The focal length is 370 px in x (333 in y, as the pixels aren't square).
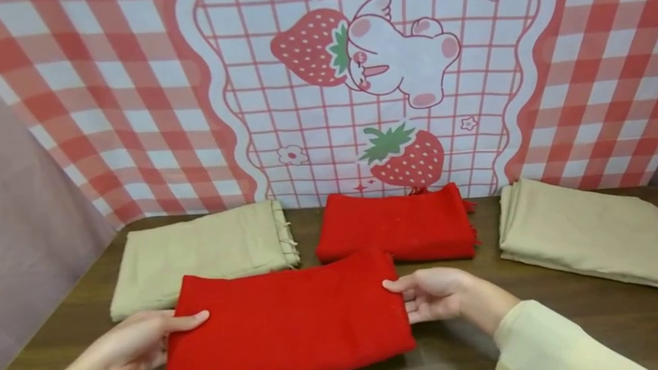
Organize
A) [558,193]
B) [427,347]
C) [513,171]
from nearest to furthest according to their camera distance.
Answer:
[427,347], [558,193], [513,171]

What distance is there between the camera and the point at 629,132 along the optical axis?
0.560 m

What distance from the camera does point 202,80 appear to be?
0.538 metres

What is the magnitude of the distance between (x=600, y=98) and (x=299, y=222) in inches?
21.55

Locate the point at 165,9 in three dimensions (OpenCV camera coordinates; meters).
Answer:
(-0.186, -0.225, 0.475)

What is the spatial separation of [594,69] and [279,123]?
470mm

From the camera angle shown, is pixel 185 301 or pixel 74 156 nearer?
pixel 185 301

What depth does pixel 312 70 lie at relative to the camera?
20.70 inches

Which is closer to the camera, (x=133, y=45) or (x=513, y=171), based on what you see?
(x=133, y=45)

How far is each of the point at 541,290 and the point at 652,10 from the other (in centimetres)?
44.6

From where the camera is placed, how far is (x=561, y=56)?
1.592 ft

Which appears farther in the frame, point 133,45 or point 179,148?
point 179,148

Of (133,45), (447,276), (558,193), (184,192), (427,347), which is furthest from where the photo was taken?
(184,192)

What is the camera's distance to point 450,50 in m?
0.504

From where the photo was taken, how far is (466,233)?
537 millimetres

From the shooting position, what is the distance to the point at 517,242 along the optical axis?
0.521 metres

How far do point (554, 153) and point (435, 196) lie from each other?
0.219 metres

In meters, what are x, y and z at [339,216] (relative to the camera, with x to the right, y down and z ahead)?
(0.020, 0.060, 0.632)

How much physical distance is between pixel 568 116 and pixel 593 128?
2.30 inches

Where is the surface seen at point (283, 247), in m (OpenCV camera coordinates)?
(-0.067, 0.108, 0.591)

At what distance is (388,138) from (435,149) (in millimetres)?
87

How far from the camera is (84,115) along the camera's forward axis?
613 mm

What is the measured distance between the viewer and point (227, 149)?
0.625 m
